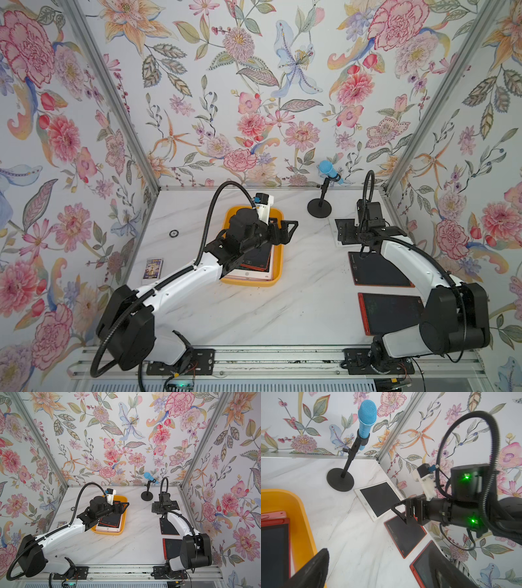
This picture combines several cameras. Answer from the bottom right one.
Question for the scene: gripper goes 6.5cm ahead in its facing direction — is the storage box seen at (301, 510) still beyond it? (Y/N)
Y.
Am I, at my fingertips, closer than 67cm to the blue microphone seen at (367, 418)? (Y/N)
Y.
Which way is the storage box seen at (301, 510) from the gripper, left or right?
left
